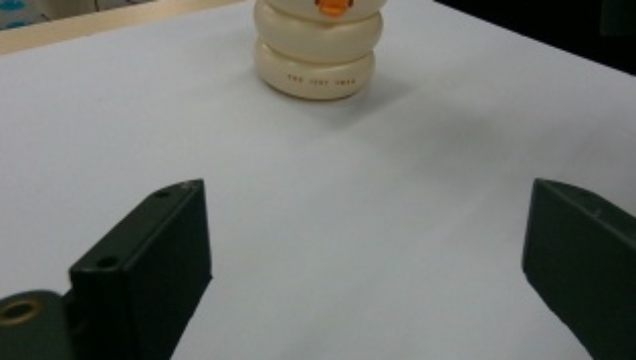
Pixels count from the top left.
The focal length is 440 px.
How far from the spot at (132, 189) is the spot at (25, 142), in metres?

around 0.082 metres

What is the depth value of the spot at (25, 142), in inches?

around 10.9 inches

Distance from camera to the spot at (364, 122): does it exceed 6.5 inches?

yes

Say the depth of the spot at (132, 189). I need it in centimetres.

around 25.8 centimetres

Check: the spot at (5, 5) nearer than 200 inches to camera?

yes

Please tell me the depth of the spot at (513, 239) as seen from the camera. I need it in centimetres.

around 26.1 centimetres

